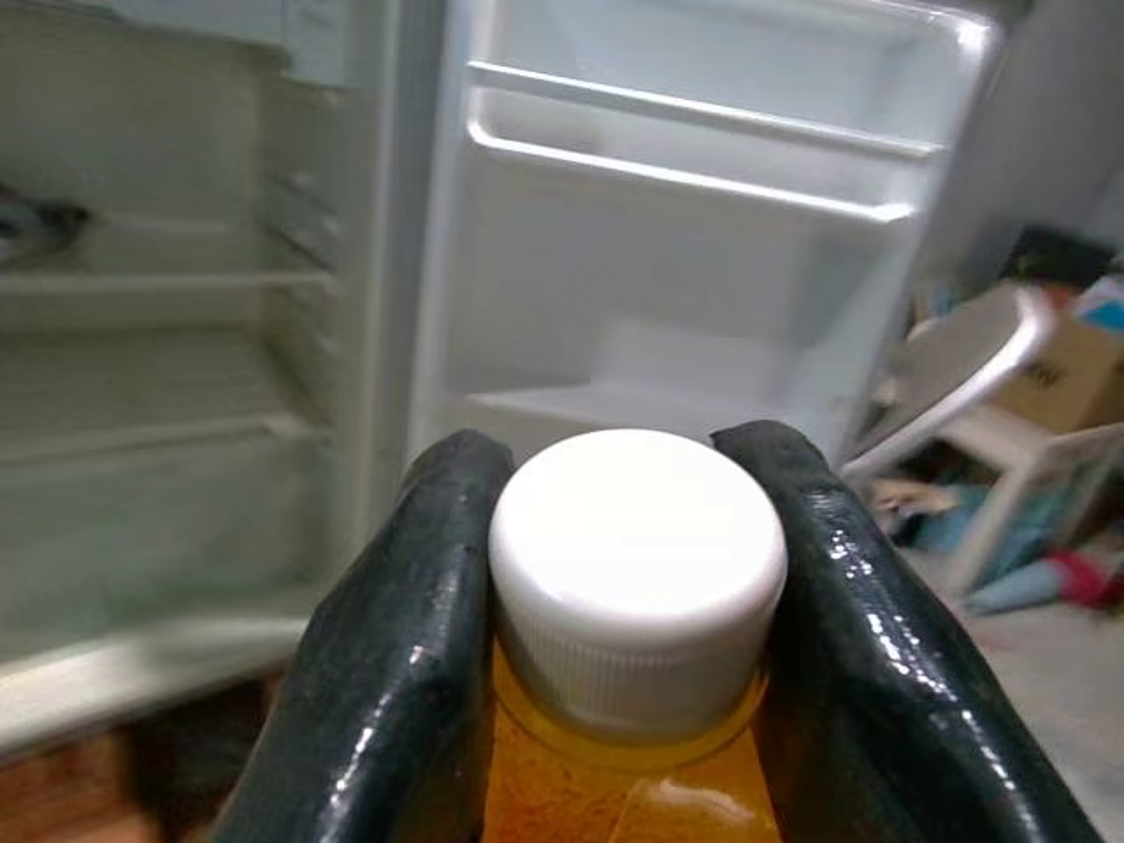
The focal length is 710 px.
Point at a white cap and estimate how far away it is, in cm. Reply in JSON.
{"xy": [638, 545], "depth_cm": 6.4}
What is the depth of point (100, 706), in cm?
71.2
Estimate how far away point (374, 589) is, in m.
0.063
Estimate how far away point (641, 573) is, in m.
0.062
